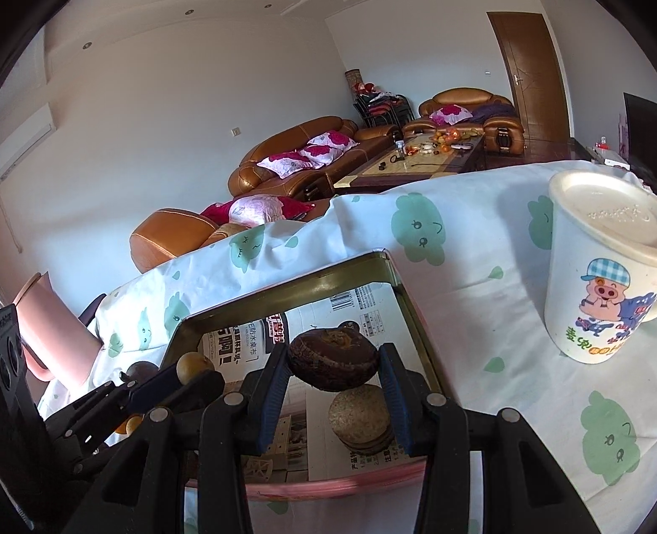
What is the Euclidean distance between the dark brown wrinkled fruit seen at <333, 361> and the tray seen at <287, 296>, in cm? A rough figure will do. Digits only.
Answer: 12
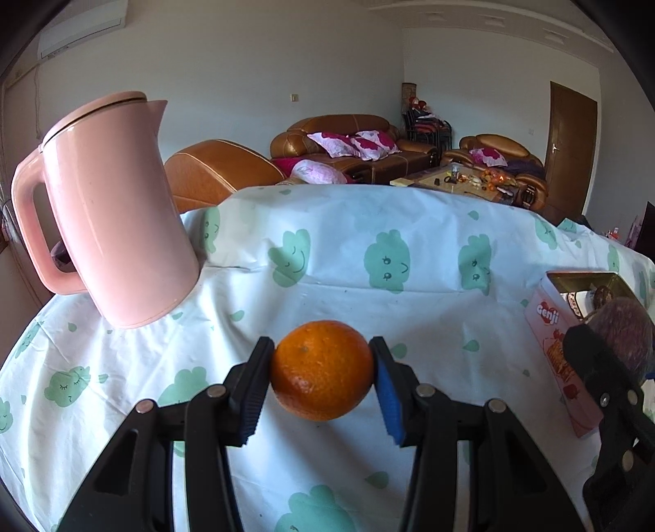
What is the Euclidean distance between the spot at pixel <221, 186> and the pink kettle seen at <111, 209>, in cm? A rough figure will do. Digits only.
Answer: 88
